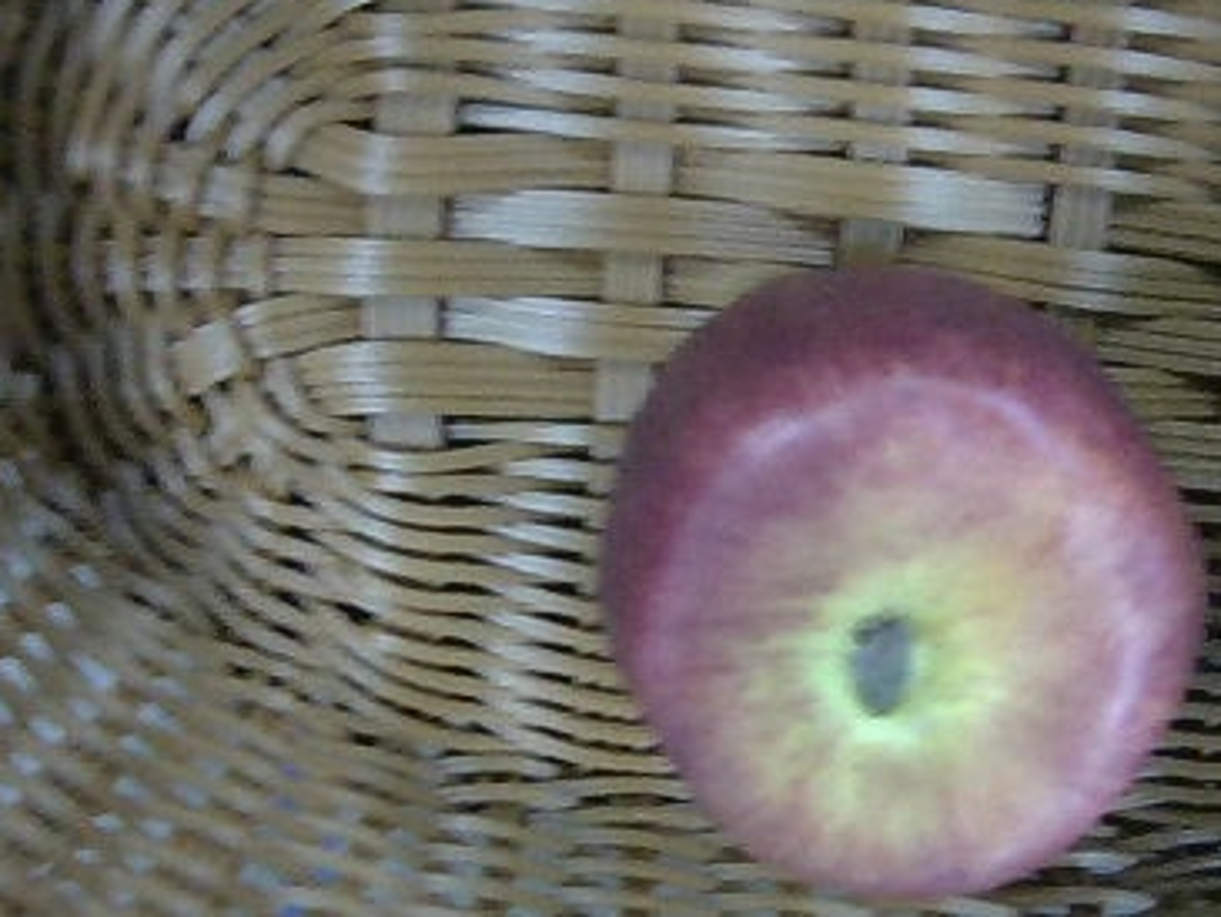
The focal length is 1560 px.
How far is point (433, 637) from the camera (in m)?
0.246
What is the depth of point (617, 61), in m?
0.224
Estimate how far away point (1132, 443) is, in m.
0.180
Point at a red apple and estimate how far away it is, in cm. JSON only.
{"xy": [904, 573], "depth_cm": 17.4}
